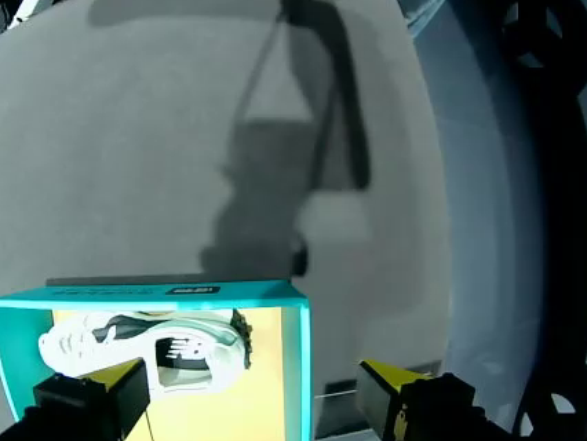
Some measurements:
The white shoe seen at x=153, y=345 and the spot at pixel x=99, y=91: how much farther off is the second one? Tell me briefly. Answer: The spot at pixel x=99, y=91 is 10.7 cm farther back.
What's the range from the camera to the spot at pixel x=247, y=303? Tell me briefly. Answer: Roughly 23.3 cm from the viewpoint.
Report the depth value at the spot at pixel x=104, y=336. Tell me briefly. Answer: The spot at pixel x=104, y=336 sits about 26.1 cm away.
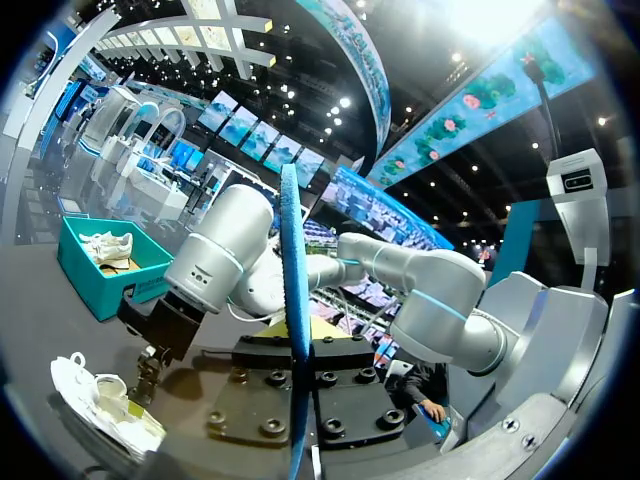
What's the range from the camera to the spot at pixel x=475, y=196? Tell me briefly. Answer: Roughly 430.0 cm from the viewpoint.
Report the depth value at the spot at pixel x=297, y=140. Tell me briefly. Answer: The spot at pixel x=297, y=140 sits about 630.5 cm away.
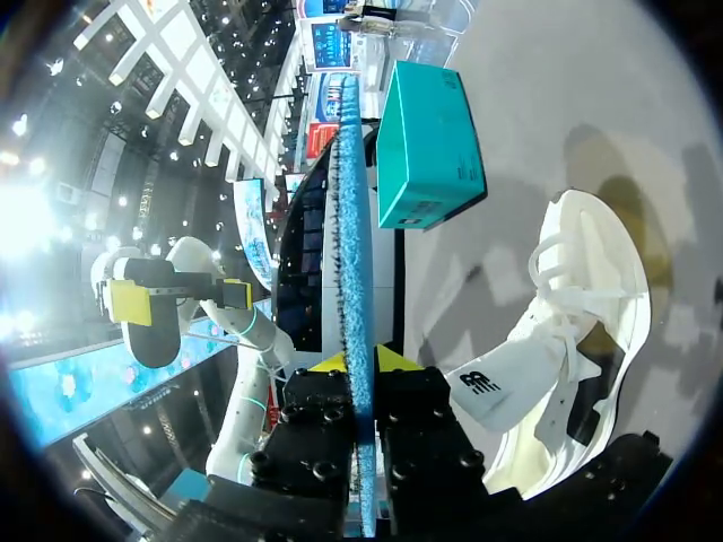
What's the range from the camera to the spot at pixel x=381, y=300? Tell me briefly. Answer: Roughly 265.0 cm from the viewpoint.
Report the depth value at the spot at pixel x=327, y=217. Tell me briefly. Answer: The spot at pixel x=327, y=217 sits about 267.6 cm away.
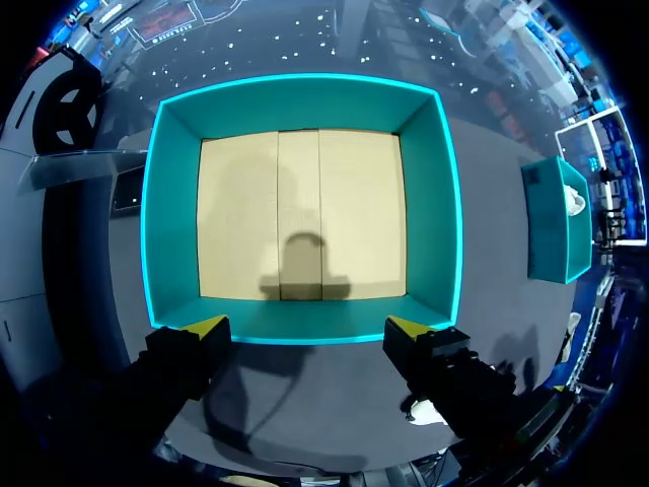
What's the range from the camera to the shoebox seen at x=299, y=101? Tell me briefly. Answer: Roughly 24.5 cm from the viewpoint.
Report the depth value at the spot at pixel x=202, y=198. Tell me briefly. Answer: The spot at pixel x=202, y=198 sits about 32.5 cm away.
